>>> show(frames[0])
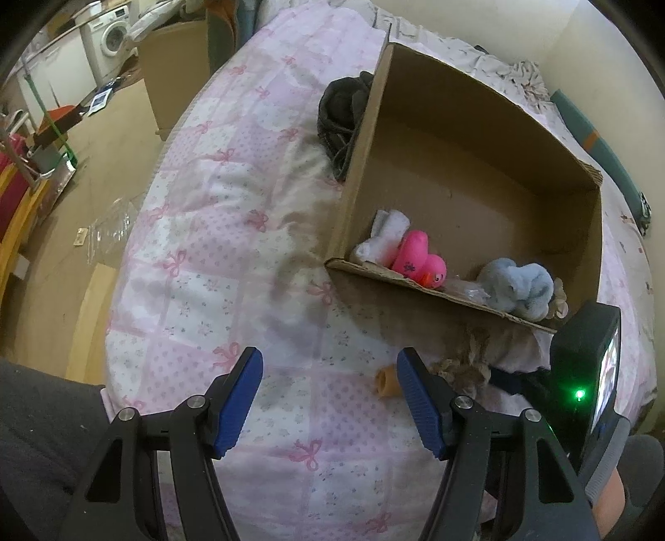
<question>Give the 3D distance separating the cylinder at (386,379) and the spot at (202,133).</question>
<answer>Approximately 33.6 cm.</answer>
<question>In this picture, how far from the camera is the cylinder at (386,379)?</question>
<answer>Depth: 17.9 cm.</answer>
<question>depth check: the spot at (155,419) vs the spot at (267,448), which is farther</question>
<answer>The more distant is the spot at (267,448).</answer>
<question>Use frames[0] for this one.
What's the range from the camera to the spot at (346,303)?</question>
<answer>Looks like 20.1 cm.</answer>
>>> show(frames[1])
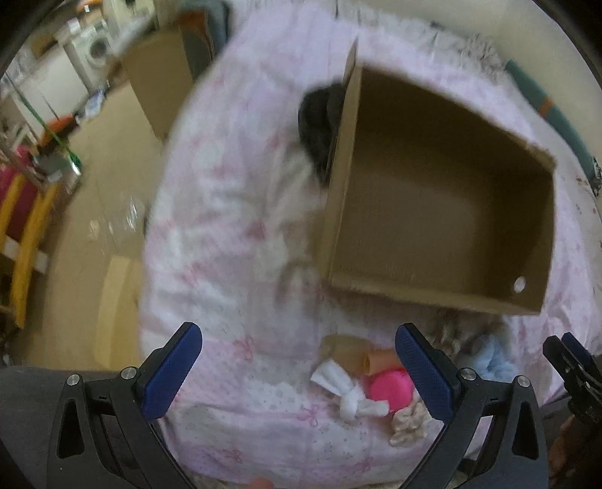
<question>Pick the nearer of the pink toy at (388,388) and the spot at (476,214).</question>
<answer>the pink toy at (388,388)</answer>
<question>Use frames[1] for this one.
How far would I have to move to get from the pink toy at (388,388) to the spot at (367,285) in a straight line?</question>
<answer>Somewhere around 10.9 cm.</answer>
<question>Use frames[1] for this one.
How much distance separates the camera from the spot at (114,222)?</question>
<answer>I'd estimate 76.5 cm.</answer>
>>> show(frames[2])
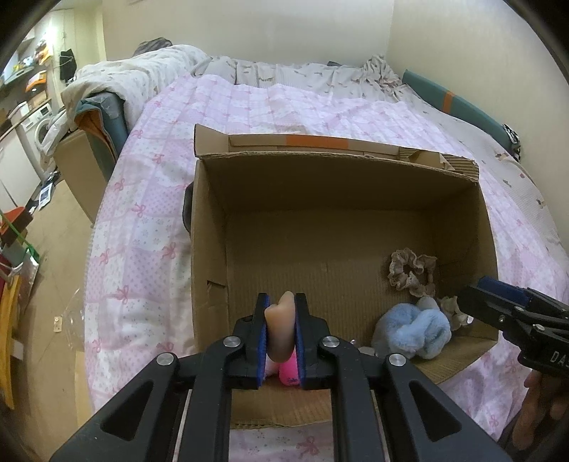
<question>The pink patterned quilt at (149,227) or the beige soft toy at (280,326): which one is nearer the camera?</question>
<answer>The closer one is the beige soft toy.</answer>
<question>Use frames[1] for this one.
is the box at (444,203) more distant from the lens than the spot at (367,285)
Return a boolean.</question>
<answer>true</answer>
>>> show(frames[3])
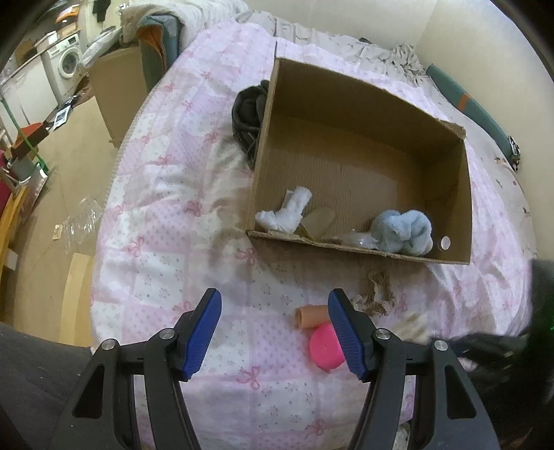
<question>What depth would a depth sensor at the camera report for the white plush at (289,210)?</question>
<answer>Close to 23.6 cm.</answer>
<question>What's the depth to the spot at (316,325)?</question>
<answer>19.7 cm from the camera.</answer>
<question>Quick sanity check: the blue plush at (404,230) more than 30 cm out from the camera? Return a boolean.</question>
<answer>false</answer>
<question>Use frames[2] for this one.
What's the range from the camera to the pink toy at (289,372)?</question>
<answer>Roughly 15.1 cm from the viewpoint.</answer>
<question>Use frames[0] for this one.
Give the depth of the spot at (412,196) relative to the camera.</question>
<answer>I'd say 23.4 cm.</answer>
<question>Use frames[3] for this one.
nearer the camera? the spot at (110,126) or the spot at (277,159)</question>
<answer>Should be the spot at (277,159).</answer>
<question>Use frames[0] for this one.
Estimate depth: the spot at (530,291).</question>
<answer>Maybe 17.9 cm.</answer>
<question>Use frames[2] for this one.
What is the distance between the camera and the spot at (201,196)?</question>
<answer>Its depth is about 13.6 cm.</answer>
